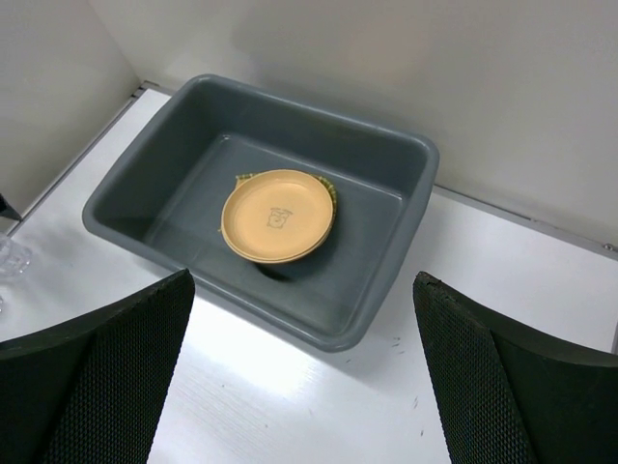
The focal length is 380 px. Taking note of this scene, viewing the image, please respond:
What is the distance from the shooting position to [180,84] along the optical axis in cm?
91.8

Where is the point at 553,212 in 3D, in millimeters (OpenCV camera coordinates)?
(413, -30, 656)

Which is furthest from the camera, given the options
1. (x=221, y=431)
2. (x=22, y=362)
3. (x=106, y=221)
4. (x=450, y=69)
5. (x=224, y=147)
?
(x=224, y=147)

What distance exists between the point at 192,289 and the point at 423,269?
0.57 m

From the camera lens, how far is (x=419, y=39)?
510 mm

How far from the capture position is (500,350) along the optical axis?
0.258ft

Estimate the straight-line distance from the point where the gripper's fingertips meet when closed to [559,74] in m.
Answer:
0.48

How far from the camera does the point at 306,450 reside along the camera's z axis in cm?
56.4

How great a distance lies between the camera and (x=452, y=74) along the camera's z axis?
1.742 ft

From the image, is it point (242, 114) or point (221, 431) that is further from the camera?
point (242, 114)

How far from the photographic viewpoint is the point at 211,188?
2.592 feet

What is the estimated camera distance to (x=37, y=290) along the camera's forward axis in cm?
73.9

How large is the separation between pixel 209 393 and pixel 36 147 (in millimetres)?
677

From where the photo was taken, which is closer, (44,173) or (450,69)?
(450,69)

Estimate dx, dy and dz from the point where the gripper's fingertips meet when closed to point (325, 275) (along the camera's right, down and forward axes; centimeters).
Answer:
(2.1, 6.2, 52.6)

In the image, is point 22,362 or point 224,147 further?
point 224,147

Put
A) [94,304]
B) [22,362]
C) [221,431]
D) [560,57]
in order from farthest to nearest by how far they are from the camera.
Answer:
[94,304], [221,431], [560,57], [22,362]

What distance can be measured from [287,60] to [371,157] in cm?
22.7

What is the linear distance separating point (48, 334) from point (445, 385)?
104 millimetres

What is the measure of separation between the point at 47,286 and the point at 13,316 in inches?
3.06

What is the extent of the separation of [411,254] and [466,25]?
1.211 ft

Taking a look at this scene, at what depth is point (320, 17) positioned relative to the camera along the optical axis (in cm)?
55.8

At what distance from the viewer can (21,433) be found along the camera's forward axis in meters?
0.07

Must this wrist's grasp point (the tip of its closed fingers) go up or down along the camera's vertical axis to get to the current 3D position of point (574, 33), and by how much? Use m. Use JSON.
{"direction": "up", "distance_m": 0.235}

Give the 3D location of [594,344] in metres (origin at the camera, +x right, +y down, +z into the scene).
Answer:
(0.430, 0.179, 0.582)

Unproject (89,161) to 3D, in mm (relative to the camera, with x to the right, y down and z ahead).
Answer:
(-533, -157, 876)

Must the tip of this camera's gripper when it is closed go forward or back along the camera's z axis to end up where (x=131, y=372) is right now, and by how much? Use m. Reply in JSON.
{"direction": "back", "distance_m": 0.050}
